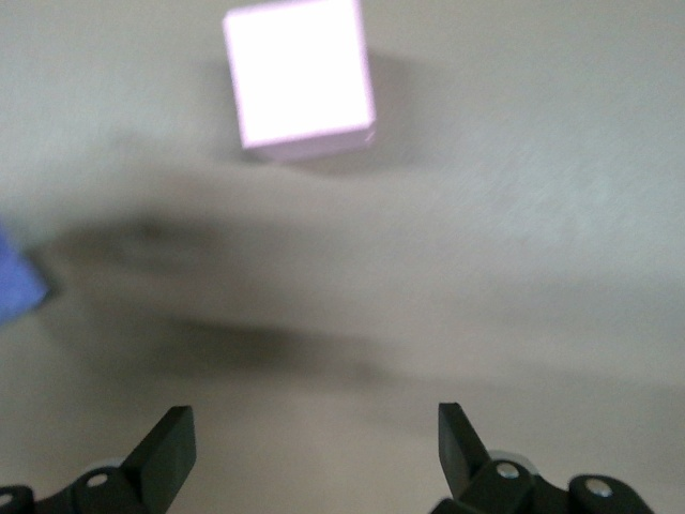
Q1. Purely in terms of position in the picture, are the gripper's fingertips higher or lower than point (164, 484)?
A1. higher

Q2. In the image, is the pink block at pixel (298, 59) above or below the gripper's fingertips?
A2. above

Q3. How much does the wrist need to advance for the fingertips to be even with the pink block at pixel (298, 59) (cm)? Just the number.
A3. 3.9

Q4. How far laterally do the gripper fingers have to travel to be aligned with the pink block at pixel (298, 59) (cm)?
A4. 1.0 left

